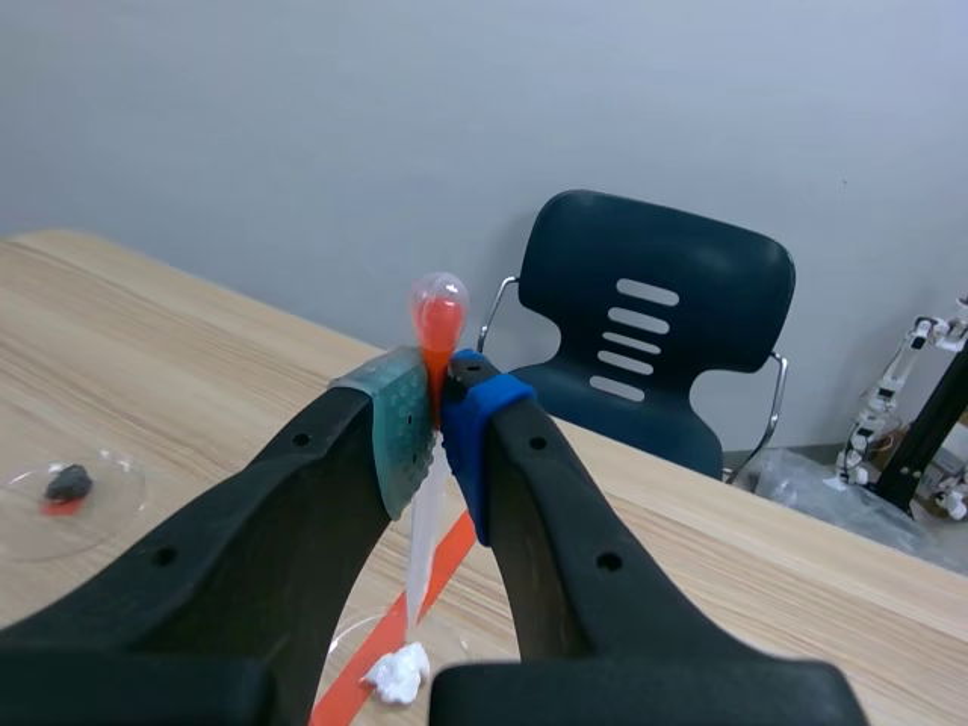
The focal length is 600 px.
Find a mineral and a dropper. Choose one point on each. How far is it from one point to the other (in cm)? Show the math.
Mineral: pixel (397, 672), depth ≈ 30.9 cm
Dropper: pixel (425, 530), depth ≈ 14.8 cm
Gap in the image plane ≈ 12.6 cm
Depth gap = 30.9 − 14.8 = 16.1 cm
Straight-line distance = √(gap in the image plane² + depth gap²) = √(12.6² + 16.1²) = 20.4 cm
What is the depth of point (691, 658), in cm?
5.3
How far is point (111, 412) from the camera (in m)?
0.470
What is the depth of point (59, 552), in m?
0.354
